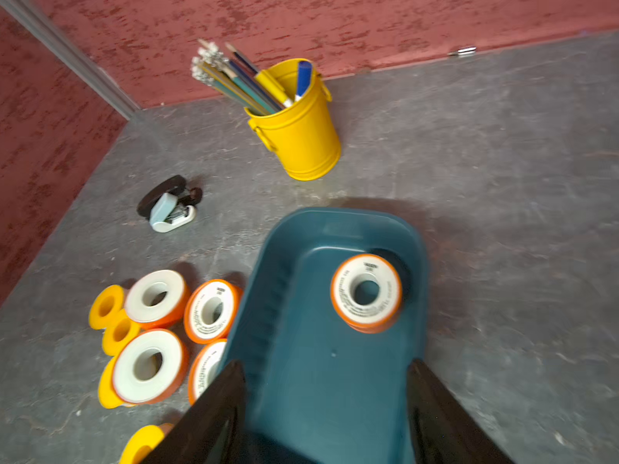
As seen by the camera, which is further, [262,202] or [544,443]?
[262,202]

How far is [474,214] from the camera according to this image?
0.275 m

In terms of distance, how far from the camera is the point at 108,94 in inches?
27.05

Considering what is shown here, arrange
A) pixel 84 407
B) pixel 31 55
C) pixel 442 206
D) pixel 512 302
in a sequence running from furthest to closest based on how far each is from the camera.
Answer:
pixel 31 55, pixel 84 407, pixel 442 206, pixel 512 302

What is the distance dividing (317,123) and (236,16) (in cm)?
30.4

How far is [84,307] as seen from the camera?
43.5 centimetres

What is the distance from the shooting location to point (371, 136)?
0.377 meters

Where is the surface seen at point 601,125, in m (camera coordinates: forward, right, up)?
(0.266, 0.319, 0.108)

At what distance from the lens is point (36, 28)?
0.565m

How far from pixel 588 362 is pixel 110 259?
62.4cm

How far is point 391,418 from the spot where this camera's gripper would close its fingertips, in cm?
17.6

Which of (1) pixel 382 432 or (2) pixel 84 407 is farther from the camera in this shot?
(2) pixel 84 407

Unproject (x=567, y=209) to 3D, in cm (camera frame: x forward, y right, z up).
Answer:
(24.6, 25.6, 2.1)

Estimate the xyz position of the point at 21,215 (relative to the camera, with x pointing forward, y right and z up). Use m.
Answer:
(0.577, -0.605, 0.034)

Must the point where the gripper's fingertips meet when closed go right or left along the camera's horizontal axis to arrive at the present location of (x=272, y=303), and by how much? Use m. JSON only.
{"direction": "left", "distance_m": 0.046}

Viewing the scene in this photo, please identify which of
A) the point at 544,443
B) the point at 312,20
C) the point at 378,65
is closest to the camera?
the point at 544,443

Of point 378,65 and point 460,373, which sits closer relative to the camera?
point 460,373

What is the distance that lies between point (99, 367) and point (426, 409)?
17.73 inches

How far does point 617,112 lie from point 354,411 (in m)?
0.403

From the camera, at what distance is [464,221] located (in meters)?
0.277

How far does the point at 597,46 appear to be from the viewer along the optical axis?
307 mm

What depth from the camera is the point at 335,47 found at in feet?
1.503

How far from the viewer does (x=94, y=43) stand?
1.960ft

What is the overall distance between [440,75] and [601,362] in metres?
0.367

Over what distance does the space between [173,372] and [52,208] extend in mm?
574

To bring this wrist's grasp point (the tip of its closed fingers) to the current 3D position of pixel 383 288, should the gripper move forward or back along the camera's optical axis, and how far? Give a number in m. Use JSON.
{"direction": "forward", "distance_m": 0.154}

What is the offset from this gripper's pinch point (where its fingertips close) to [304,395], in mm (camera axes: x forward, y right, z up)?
(163, -9, -100)
